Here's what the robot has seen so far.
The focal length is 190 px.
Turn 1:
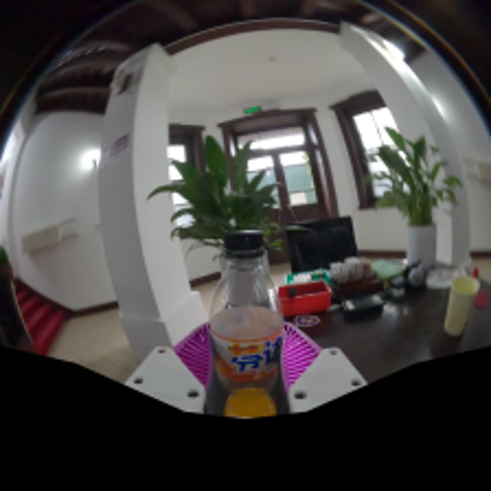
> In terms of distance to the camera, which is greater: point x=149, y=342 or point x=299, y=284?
Point x=149, y=342
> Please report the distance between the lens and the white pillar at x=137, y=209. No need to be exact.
~41 inches
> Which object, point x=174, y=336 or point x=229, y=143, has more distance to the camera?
Point x=229, y=143
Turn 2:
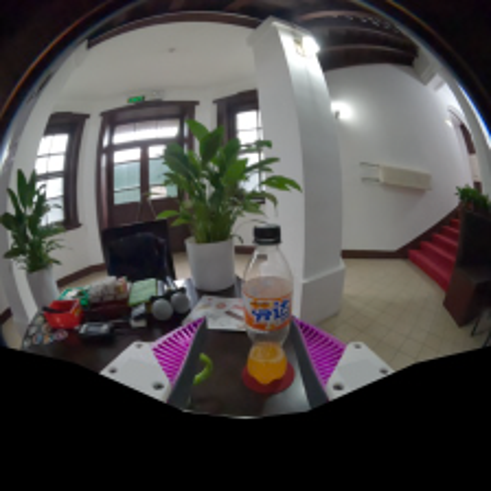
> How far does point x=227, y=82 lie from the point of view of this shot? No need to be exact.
~103 inches
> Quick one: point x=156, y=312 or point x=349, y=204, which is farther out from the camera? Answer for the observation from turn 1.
Point x=349, y=204
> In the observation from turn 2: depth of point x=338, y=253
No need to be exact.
~53 inches
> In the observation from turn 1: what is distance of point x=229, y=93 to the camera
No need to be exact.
~102 inches
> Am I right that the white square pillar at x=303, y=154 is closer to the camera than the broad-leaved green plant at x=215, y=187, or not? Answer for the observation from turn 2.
No
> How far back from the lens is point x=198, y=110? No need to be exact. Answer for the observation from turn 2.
~114 inches
